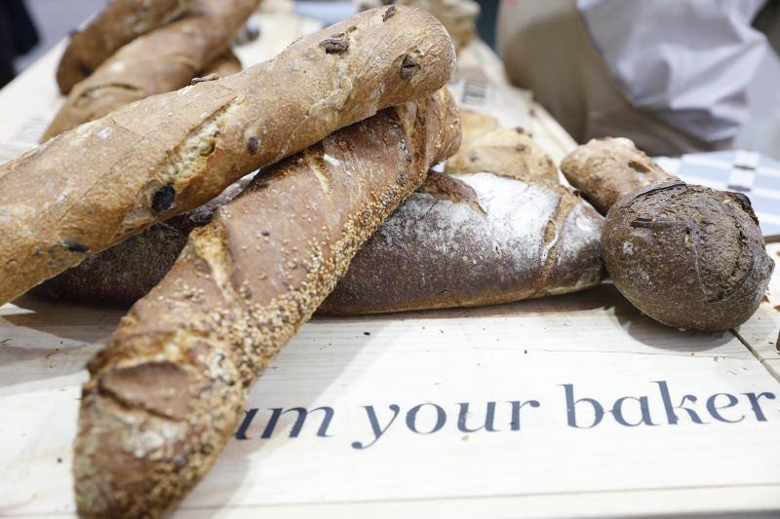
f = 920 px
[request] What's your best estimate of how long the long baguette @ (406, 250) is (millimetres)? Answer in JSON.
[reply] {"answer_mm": 364}
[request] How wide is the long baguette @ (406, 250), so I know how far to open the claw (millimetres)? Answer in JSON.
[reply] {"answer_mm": 68}
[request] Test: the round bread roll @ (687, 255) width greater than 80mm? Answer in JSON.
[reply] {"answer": true}
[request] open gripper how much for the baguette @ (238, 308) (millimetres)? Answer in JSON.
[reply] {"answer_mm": 70}
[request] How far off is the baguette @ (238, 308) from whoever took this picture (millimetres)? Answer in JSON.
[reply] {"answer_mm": 476}
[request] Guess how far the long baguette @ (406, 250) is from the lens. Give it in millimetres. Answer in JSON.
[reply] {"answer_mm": 587}
